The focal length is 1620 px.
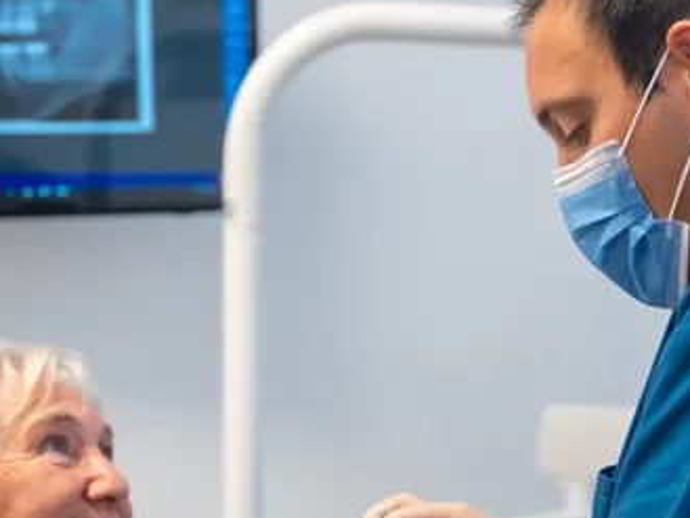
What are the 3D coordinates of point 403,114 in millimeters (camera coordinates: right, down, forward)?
(83, -202, 2286)

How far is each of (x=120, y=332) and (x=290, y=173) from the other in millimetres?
317

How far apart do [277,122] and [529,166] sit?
0.38 m

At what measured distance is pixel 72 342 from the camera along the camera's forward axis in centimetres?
218

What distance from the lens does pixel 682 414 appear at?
841 mm

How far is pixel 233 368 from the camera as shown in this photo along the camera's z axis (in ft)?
5.57

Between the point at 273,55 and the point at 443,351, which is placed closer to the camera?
the point at 273,55

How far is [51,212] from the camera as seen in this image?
6.78 feet

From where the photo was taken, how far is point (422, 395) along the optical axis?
232cm

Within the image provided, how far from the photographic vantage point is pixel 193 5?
2.09 meters

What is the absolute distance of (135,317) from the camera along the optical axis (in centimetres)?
220

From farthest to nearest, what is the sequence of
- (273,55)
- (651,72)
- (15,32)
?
1. (15,32)
2. (273,55)
3. (651,72)

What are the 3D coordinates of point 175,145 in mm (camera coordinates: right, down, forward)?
(-217, -144, 2110)

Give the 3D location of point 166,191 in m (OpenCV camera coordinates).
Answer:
(-0.23, -0.09, 2.11)

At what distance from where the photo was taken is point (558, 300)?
2.37 meters

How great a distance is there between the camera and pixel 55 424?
1.48 meters

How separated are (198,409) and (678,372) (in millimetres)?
1421

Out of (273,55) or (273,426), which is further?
(273,426)

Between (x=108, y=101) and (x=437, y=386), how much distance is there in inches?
24.7

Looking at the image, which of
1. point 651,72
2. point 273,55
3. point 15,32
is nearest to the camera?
point 651,72

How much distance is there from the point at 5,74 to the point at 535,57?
1155mm

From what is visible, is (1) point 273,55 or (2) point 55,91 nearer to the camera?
(1) point 273,55
